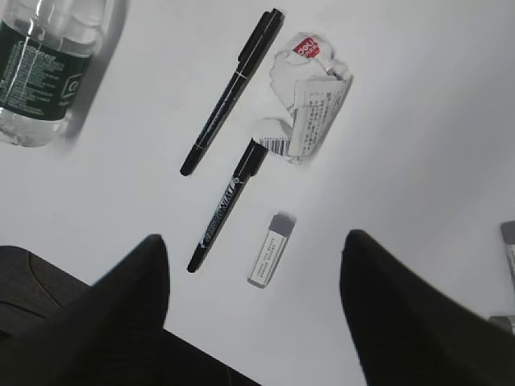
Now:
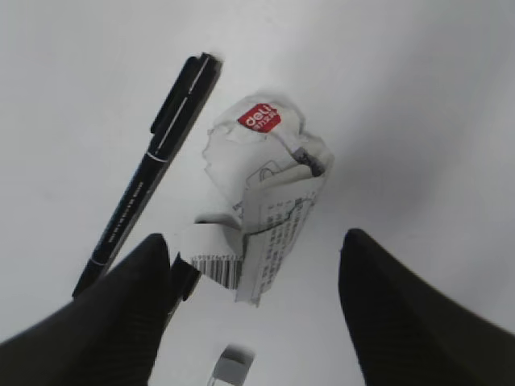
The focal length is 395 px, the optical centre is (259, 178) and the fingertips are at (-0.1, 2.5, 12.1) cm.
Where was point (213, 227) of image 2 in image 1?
[274, 121]
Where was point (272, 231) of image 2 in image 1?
[312, 109]
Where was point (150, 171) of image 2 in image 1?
[236, 84]
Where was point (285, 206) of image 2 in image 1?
[320, 96]
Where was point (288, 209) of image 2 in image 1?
[322, 98]
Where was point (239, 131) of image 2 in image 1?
[294, 56]
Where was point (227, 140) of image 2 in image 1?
[286, 61]
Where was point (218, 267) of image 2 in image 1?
[277, 144]
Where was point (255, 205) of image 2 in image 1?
[302, 91]
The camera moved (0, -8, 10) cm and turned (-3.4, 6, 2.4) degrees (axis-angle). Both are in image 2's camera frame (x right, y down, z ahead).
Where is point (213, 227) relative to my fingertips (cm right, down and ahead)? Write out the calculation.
Same point in image 1: (274, 121)
Lens distortion: small
Without the rotation = (274, 121) rotated by (3.4, -6, -2.4) degrees = (230, 97)
Parallax in y = 97 - 227 = -130 px
Pixels from centre = 97 - 178 = -81 px
Depth = (focal length × move down - pixels from centre × move ahead) / parallax = (395 × (-8) - (-81) × 10) / (-130) = (-3160 - (-810)) / (-130) = -2350 / (-130) = 18.1 cm
Right of the camera = (x - centre x) × depth / focal length = (213 - 259) × 18.1 / 395 = -2.1 cm
Down from the camera = (y - centre y) × depth / focal length = (227 - 178) × 18.1 / 395 = 2.2 cm
From the fingertips = (right, down, depth) - fingertips = (-2.1, 2.2, 18.1) - (-0.1, 2.5, 12.1) = (-2.0, -0.3, 6.0) cm
Between the fingers? no
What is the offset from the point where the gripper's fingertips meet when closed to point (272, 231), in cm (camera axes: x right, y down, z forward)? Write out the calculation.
Same point in image 1: (312, 109)
Lens distortion: small
Without the rotation = (312, 109) rotated by (3.4, -6, -2.4) degrees = (267, 84)
Parallax in y = 84 - 231 = -147 px
Pixels from centre = 84 - 178 = -94 px
Depth = (focal length × move down - pixels from centre × move ahead) / parallax = (395 × (-8) - (-94) × 10) / (-147) = (-3160 - (-940)) / (-147) = -2220 / (-147) = 15.1 cm
Right of the camera = (x - centre x) × depth / focal length = (272 - 259) × 15.1 / 395 = 0.5 cm
Down from the camera = (y - centre y) × depth / focal length = (231 - 178) × 15.1 / 395 = 2.0 cm
From the fingertips = (right, down, depth) - fingertips = (0.5, 2.0, 15.1) - (-0.1, 2.5, 12.1) = (0.6, -0.5, 3.0) cm
Between the fingers? no
